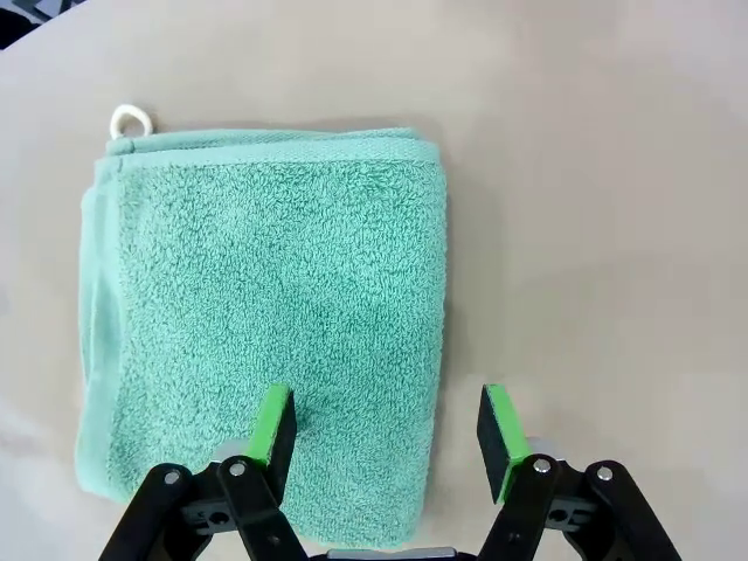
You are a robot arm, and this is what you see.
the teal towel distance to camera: 16.5 cm
